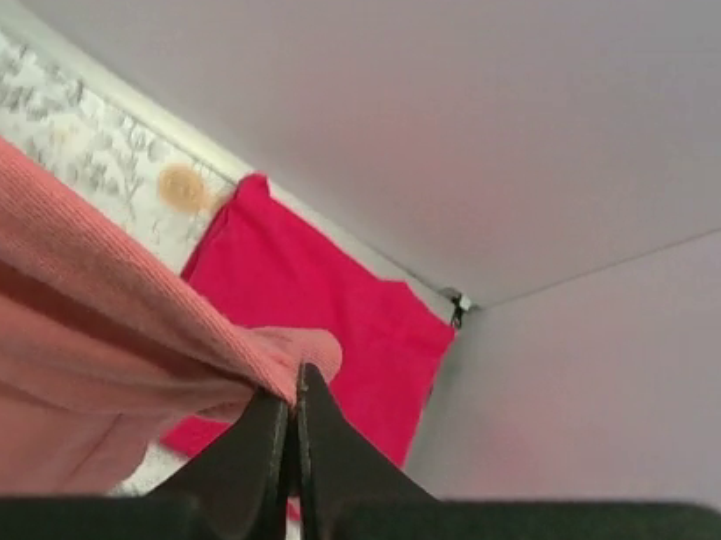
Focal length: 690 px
Prompt: I'd like the distance from the camera to pixel (197,165). Reply in plain English.
Response: That's 53.7 cm.

Prompt: Which one's further back, pixel (516,255) or pixel (16,28)? Reply in plain English.
Response: Pixel (516,255) is further.

Prompt: Range to pixel (500,432)? Reply in plain English.
Response: About 53.1 cm.

Prompt: So is pixel (458,181) further from the camera than 100 cm, would you say?
Response: no

Prompt: From where this photo was taken, how far away is pixel (181,95)? Reply in plain English.
Response: Estimated at 53.2 cm.

Prompt: Between pixel (516,255) and pixel (500,432), what's the distance? Reply in plain English.
Response: The distance is about 14.1 cm.

